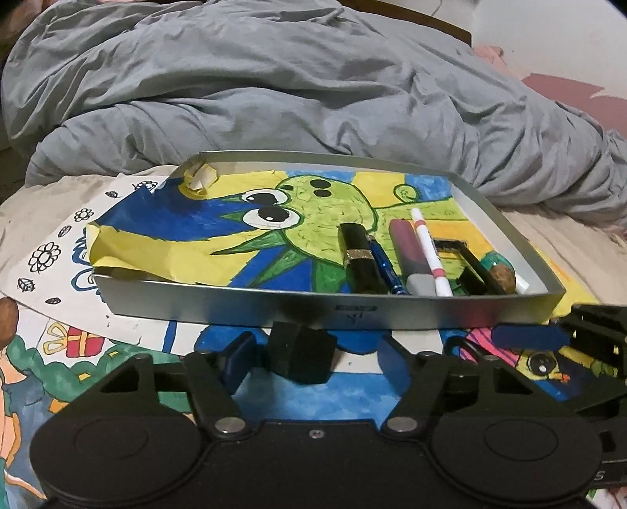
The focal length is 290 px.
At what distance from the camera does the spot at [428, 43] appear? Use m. 0.487
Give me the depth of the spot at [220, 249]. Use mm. 229
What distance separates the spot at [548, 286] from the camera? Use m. 0.195
